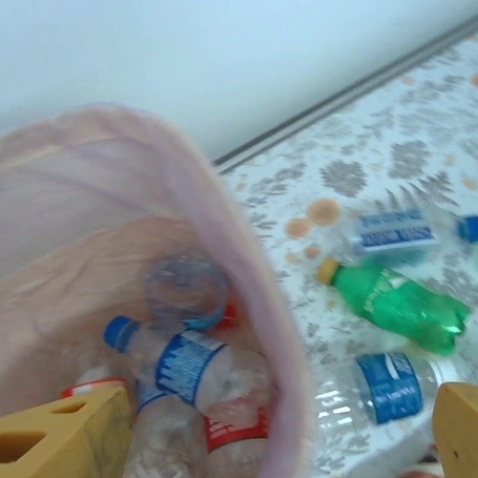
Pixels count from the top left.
- For the orange-red label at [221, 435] to end up at the blue-capped bottle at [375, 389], does it shift right or left?
A. left
B. right
- B
- Which way in the image should the gripper move, vertically, to close in on the orange-red label? Pick up or down.
A. down
B. up
- A
